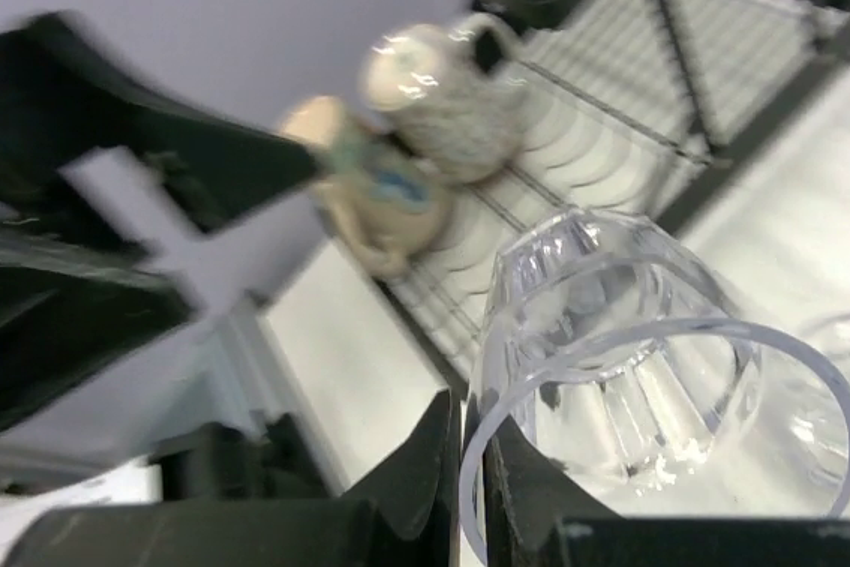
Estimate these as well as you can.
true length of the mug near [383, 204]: 16 centimetres.
